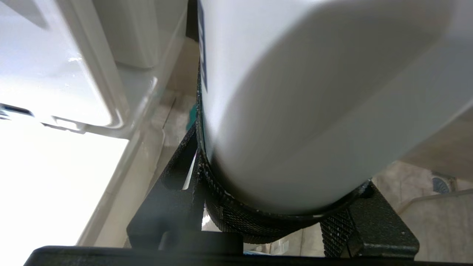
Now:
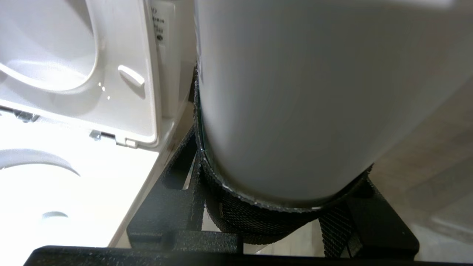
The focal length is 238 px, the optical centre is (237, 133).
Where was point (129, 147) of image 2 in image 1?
[70, 130]
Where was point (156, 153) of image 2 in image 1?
[125, 139]
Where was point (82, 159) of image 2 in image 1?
out of view
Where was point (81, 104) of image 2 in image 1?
out of view
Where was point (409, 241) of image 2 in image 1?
on the gripper
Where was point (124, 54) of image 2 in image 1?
out of view
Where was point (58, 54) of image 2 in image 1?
out of view
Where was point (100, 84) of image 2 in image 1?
out of view
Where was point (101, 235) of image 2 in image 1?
out of view
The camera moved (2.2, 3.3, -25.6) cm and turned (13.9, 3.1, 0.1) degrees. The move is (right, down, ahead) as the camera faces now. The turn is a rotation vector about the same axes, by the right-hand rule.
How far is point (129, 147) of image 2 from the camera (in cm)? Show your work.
Match in image 1: (70, 130)
Lens distortion: small
Corrected for the turn = (70, 130) rotated by (-13.9, -3.1, -0.1) degrees = (45, 190)
Disparity in x = 45 - 129 = -84 px
Pixels from centre = 45 - 237 = -192 px
Depth = (focal length * move right - pixels from centre * move ahead) / disparity = (238 * 2.2 - (-192) * (-25.6)) / (-84) = (523.6 - 4915.2) / (-84) = -4391.6 / (-84) = 52.3 cm
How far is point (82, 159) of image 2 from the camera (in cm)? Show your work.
Match in image 1: out of view, so can't triangulate
Depth by eye: about 48.9 cm
